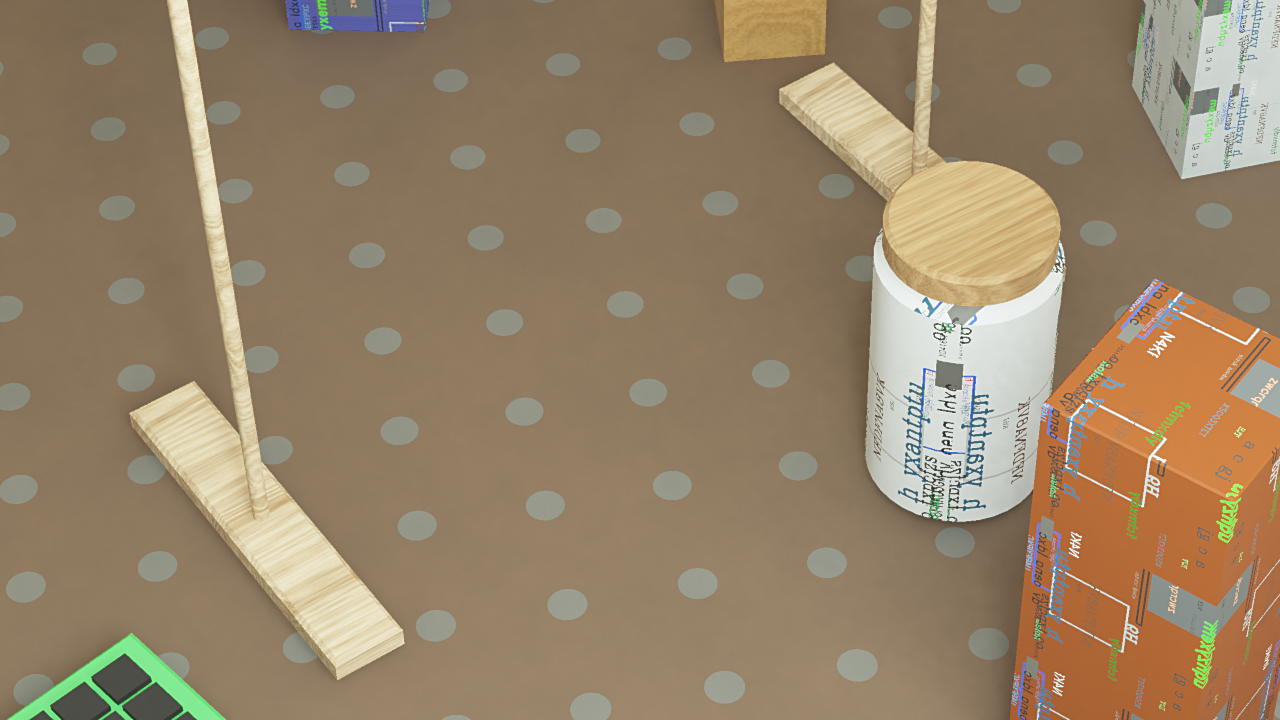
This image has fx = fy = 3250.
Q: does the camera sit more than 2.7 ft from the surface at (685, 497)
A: Yes.
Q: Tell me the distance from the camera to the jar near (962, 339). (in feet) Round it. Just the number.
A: 4
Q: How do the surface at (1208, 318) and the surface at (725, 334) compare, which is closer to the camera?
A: surface at (1208, 318)
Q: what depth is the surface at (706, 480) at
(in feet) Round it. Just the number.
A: 4
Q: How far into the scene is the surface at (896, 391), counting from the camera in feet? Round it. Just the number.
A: 4
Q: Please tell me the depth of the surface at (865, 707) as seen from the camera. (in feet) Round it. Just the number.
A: 4
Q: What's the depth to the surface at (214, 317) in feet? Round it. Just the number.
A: 4
